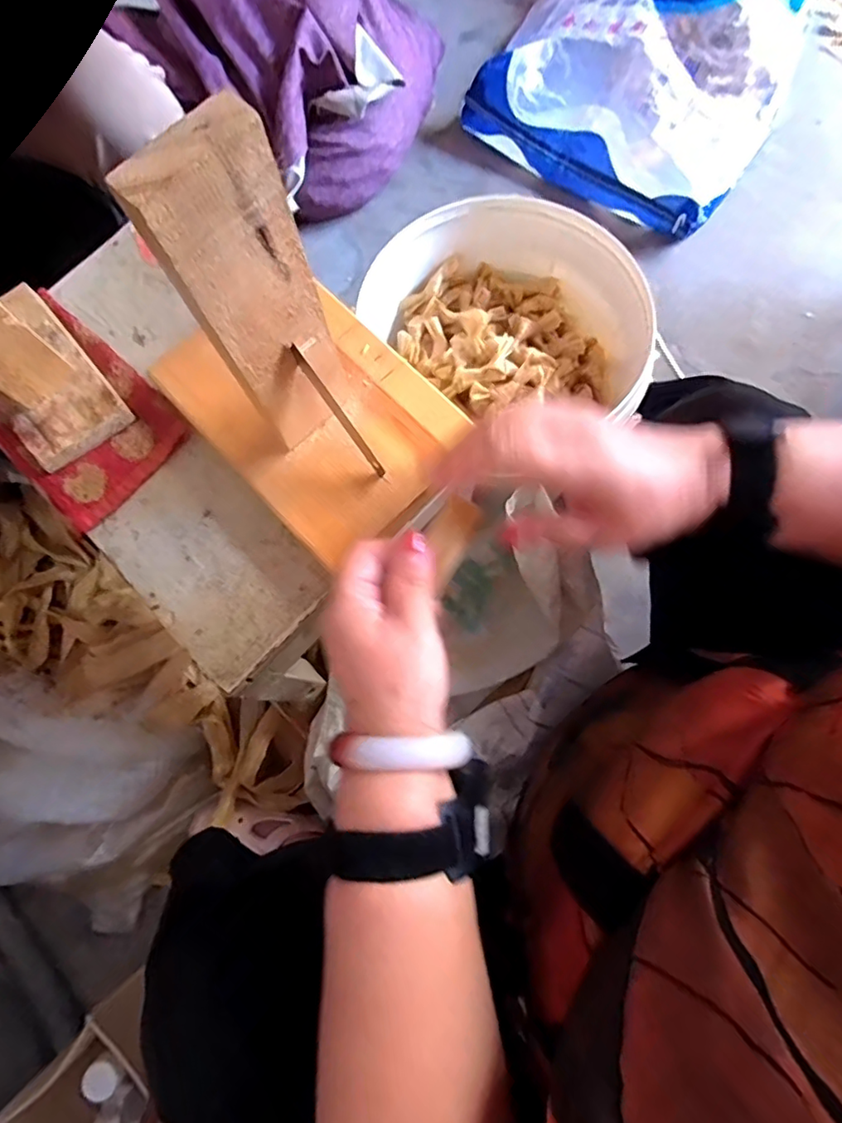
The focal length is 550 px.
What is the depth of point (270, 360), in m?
0.23
